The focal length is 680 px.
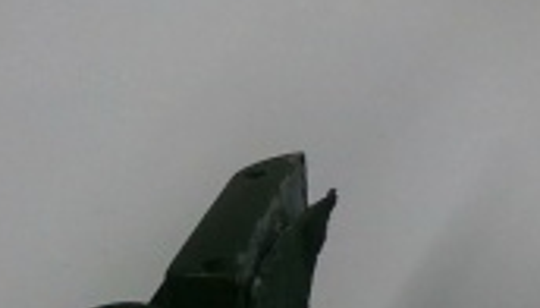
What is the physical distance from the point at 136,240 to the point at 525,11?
144mm

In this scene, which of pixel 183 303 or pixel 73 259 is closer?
pixel 183 303

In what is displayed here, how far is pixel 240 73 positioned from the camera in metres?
0.220

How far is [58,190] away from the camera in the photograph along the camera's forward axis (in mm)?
205

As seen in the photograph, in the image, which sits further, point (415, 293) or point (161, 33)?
point (161, 33)

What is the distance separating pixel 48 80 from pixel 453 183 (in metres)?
0.127

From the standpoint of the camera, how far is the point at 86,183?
0.205m

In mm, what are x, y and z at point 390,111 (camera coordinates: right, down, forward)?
(37, -13, 206)

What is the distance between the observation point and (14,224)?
200 mm

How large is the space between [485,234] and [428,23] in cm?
7.9

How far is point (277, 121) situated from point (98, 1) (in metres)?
0.078

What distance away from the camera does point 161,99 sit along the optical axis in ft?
0.716

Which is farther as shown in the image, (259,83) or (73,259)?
(259,83)

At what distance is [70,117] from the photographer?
21.8cm

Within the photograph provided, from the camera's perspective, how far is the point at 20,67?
0.230 metres

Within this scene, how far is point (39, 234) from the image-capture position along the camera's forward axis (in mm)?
198

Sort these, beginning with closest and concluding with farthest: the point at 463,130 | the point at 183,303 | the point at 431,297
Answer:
1. the point at 183,303
2. the point at 431,297
3. the point at 463,130

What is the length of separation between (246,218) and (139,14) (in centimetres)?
16.7

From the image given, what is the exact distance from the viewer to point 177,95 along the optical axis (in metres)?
0.218

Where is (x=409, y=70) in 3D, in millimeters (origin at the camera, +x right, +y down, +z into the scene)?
(45, -27, 214)

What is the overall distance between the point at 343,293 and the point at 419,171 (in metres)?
0.043

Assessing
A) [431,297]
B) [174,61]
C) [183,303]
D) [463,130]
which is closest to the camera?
[183,303]

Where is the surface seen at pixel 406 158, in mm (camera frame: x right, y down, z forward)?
(40, 1, 197)
